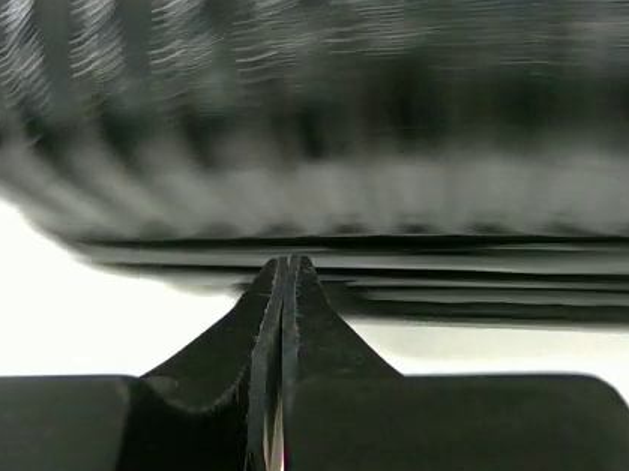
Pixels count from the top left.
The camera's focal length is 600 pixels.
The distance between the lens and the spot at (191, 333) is 32.4 centimetres.
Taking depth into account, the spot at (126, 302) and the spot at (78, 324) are 3.0 centimetres apart.
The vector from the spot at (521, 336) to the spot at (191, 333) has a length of 17.0 centimetres.
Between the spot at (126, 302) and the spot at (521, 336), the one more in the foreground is the spot at (521, 336).
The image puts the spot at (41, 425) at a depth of 3.3 centimetres.
